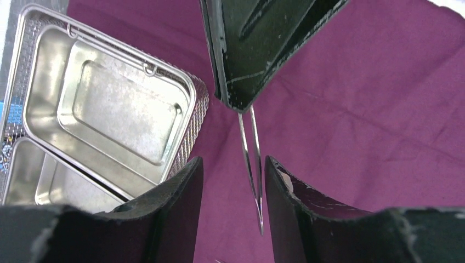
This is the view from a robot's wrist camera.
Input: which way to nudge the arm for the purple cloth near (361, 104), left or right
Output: right
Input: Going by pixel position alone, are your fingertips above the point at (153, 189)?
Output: yes
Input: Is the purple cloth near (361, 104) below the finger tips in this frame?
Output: no
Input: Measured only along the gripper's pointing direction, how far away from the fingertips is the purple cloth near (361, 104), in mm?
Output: approx. 100 mm
